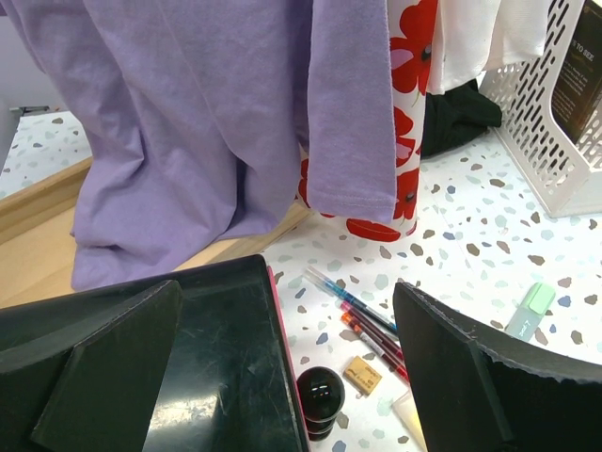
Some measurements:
the black knob at pixel (321, 393) distance from viewpoint: 21.0 cm
camera-nearest of the spot at pixel (248, 435) and the spot at pixel (128, 325): the spot at pixel (128, 325)
the spot at pixel (55, 74) depth: 34.7 cm
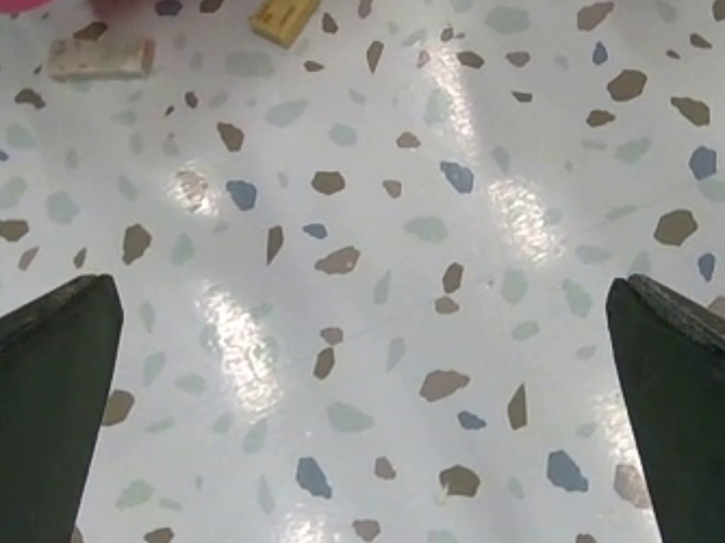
the pale block at pixel (100, 57) distance from viewpoint: 43.3 cm
camera-nearest of the spot at pixel (660, 507) and the spot at pixel (656, 163): the spot at pixel (660, 507)
the tan block at pixel (287, 9) depth: 41.9 cm
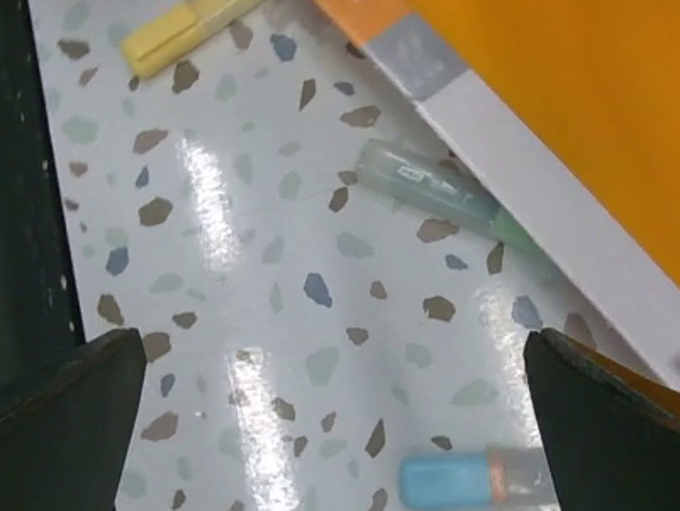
the spot at pixel (443, 7) distance from viewpoint: 32.8 cm
the blue-capped marker at pixel (470, 479) depth: 29.6 cm
